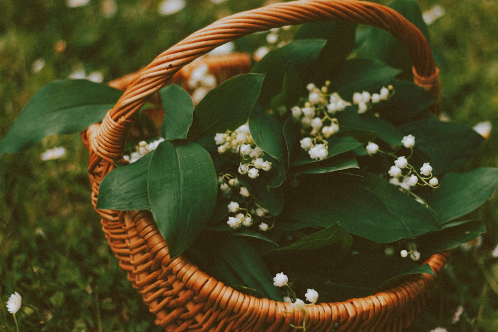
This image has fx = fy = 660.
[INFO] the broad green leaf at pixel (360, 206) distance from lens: 16.7 in
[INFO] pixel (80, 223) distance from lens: 21.5 in
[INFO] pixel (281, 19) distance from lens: 15.7 in
